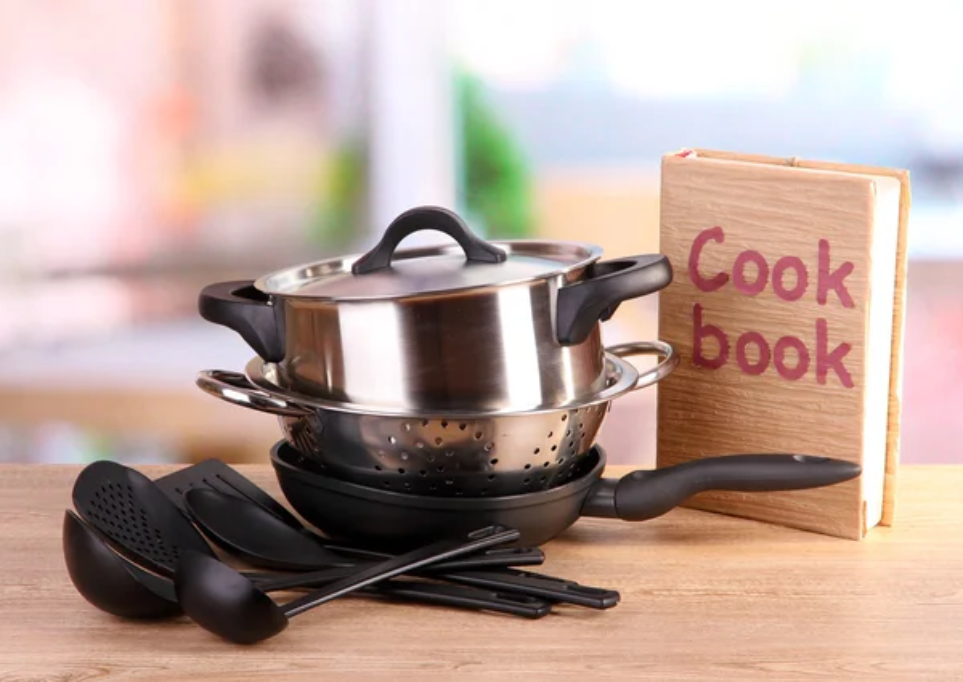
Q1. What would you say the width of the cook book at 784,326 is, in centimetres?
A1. 14.1 cm

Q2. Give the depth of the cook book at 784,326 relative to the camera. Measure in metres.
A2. 1.178 m

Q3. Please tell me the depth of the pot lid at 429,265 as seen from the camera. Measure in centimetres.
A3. 115.5 cm

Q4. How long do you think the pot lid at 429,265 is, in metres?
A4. 0.199 m

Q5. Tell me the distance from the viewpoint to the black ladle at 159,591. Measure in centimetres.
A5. 105.6 cm

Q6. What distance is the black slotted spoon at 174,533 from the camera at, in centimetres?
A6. 112.3 cm

